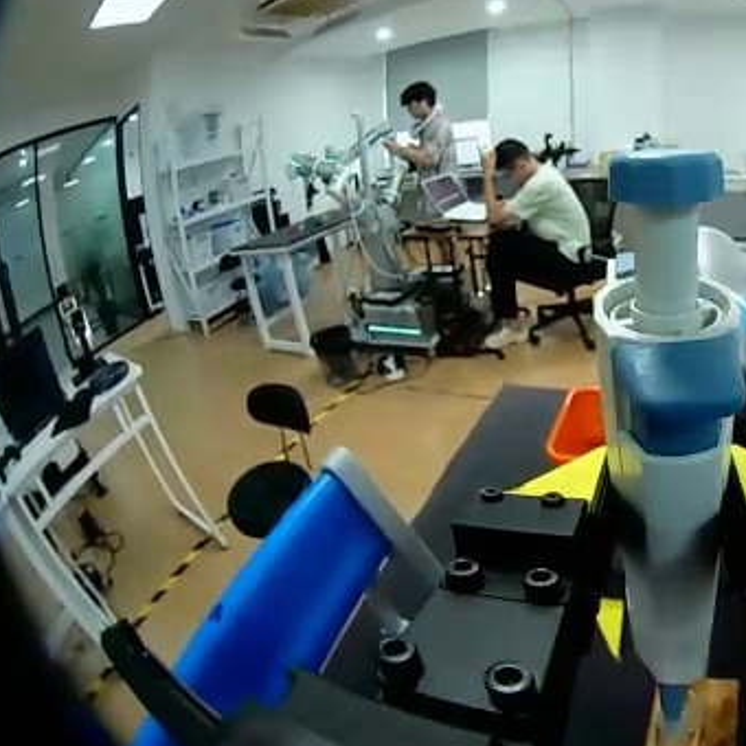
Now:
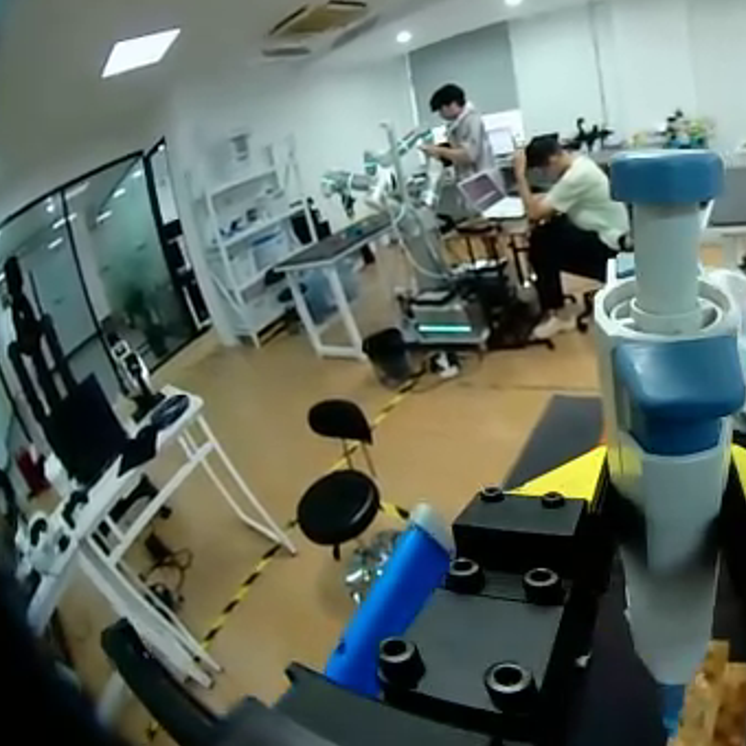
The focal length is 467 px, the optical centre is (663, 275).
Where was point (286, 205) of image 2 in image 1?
[248, 191]
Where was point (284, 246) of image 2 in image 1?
[241, 234]
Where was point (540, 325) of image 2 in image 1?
[492, 335]
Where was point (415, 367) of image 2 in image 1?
[362, 368]
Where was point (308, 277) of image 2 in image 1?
[263, 268]
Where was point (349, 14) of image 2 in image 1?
[335, 1]
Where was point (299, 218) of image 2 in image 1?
[260, 206]
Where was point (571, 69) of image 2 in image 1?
[543, 83]
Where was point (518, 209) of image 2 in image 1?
[480, 213]
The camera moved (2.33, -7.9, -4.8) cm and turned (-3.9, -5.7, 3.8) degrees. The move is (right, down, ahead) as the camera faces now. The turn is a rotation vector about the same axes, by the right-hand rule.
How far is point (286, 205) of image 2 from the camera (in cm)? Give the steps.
Match in image 1: (248, 191)
Lens distortion: too large to triangulate
Depth ≈ 352.4 cm
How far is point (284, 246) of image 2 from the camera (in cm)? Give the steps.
Match in image 1: (241, 234)
Lens distortion: too large to triangulate
Depth ≈ 341.7 cm
